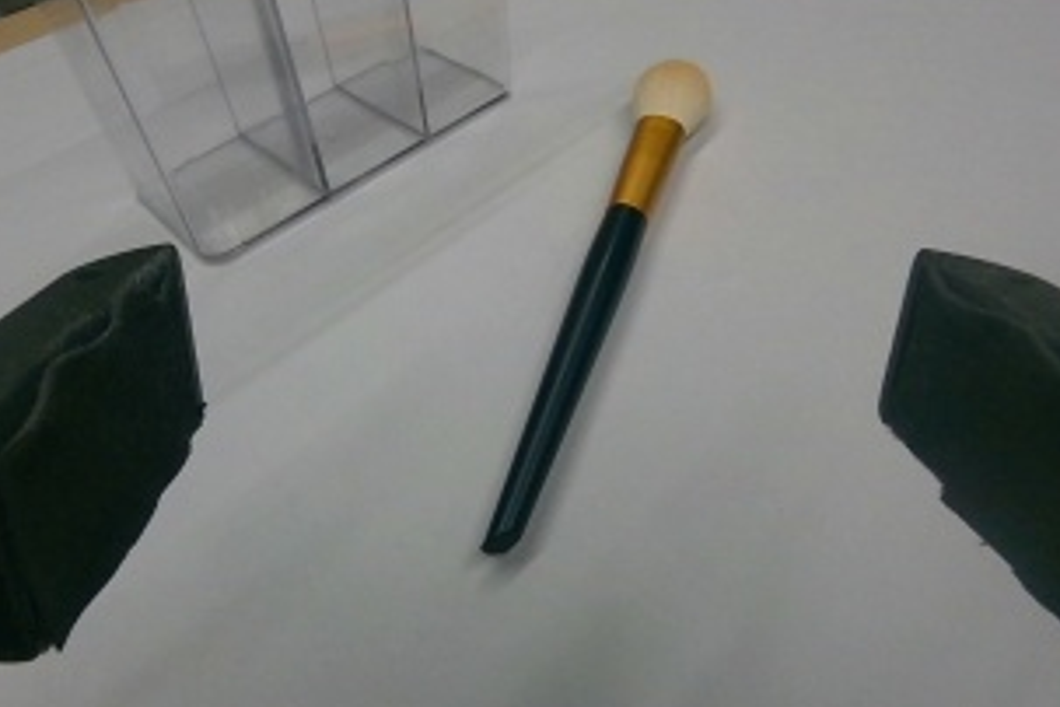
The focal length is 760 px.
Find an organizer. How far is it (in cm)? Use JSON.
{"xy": [292, 47], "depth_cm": 20.8}
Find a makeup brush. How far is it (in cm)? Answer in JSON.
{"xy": [673, 92], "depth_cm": 24.3}
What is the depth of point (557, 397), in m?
0.175
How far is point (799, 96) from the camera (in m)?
0.263
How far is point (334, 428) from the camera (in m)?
0.179
